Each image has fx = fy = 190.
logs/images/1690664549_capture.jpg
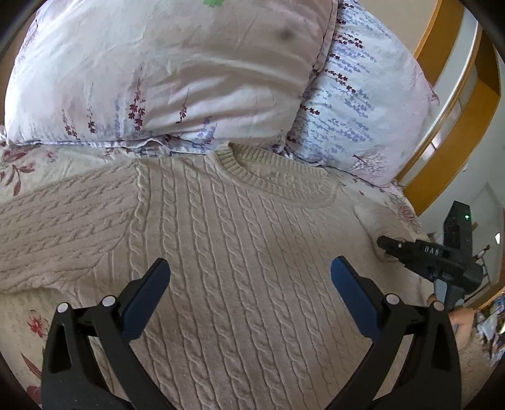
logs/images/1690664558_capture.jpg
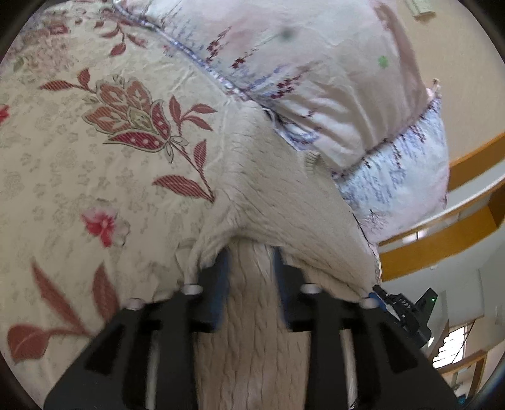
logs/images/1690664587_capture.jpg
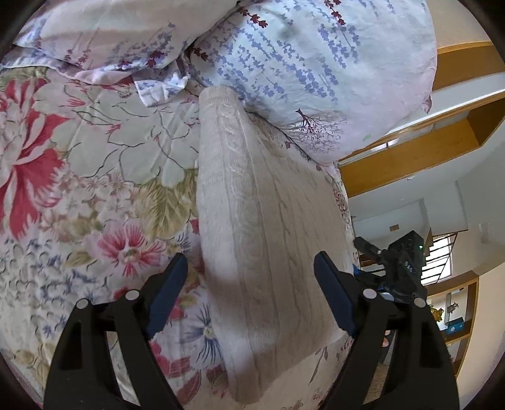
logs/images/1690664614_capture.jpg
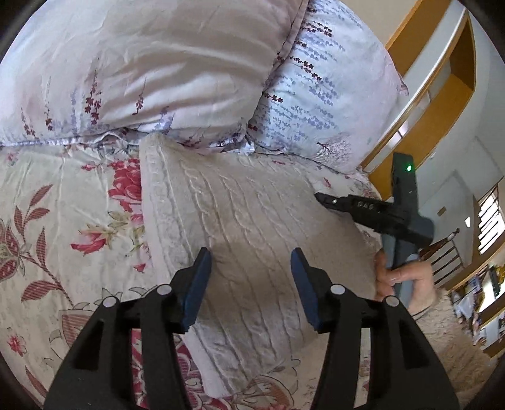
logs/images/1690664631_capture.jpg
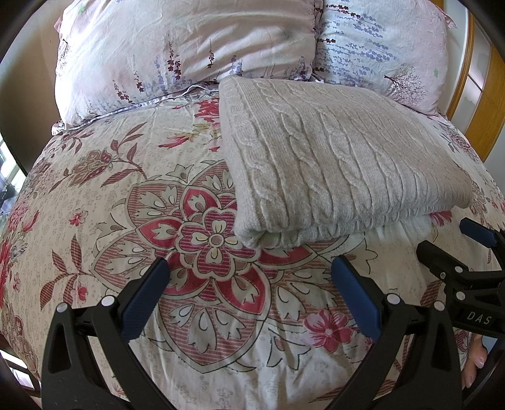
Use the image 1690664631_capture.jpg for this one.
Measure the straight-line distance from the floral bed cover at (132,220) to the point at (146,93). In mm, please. Around 241 mm
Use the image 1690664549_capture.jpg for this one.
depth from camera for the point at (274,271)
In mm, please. Around 179 mm
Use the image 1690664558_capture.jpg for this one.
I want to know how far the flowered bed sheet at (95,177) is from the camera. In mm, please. Around 79 mm
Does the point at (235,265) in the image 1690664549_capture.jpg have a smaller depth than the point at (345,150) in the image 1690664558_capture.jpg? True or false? True
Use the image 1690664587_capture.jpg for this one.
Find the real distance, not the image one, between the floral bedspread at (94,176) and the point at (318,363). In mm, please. Around 335 mm
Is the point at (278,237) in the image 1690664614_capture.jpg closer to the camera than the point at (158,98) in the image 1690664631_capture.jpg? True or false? True
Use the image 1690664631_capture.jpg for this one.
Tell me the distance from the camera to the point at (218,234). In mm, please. Around 125 mm
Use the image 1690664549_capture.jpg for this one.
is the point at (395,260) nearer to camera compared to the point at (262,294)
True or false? False
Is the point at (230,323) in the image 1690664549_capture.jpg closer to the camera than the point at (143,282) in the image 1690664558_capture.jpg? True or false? False
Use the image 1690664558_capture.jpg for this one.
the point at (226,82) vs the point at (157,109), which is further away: The point at (226,82)
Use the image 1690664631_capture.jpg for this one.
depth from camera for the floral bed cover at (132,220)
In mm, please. Around 134 mm
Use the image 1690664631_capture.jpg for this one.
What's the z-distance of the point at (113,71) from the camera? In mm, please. Around 188 mm
